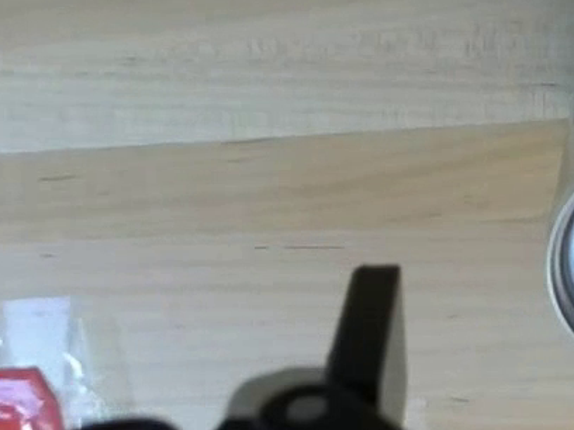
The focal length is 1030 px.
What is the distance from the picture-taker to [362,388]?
5.02 inches

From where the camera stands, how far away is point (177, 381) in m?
0.41

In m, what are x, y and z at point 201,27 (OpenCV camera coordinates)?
(-0.028, -0.064, 0.364)

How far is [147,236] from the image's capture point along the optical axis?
0.40 m

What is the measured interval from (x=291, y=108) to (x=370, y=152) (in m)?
0.03

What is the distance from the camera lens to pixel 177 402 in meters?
0.41

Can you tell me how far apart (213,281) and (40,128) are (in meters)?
0.08

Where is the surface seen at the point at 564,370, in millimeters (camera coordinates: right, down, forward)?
(99, 56, 360)

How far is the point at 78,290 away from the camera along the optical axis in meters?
0.41

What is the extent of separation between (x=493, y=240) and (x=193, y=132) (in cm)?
11.3

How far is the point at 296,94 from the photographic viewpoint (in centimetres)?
36.1

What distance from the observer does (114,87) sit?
38.1 cm

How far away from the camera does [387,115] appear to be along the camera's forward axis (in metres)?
0.35

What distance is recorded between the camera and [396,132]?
0.35 meters

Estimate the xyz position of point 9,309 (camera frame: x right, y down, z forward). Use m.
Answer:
(-0.103, 0.036, 0.422)

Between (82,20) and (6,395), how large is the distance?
15.3cm

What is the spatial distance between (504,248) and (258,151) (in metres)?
0.09
